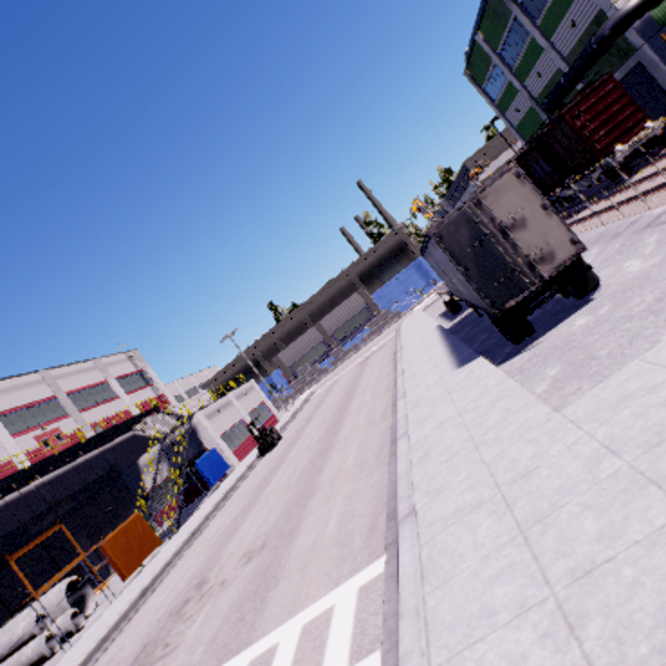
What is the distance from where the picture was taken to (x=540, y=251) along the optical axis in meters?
15.0

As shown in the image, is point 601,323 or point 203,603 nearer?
point 601,323

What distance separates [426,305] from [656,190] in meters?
35.9

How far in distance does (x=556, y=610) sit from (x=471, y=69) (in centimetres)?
5593

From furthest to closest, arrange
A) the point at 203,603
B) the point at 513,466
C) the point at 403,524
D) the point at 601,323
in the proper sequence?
the point at 203,603, the point at 601,323, the point at 403,524, the point at 513,466

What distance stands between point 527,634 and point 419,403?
11.3m

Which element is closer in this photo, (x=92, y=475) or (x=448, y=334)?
(x=448, y=334)

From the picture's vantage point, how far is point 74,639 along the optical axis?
853 inches

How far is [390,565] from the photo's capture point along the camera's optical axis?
8.16 metres

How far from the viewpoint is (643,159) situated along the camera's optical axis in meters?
33.6

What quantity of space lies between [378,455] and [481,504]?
25.3 feet

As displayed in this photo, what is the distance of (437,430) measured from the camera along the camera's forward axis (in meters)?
12.1

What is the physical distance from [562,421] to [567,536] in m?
2.81

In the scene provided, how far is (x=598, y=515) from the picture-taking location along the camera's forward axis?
553cm

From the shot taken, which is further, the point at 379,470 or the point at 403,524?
the point at 379,470

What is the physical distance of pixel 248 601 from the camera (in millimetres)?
11402

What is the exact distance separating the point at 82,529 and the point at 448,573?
35739mm

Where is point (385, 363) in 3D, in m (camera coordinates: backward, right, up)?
(-36.08, 3.11, -1.93)

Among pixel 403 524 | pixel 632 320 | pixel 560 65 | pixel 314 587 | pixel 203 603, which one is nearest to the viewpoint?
pixel 403 524

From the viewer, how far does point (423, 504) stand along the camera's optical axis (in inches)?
348

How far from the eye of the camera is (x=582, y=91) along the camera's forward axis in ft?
102

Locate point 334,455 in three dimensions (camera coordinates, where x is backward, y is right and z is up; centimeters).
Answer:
(-1943, 0, -413)

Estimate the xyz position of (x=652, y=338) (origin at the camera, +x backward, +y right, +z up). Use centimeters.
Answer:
(-1007, 527, -10)
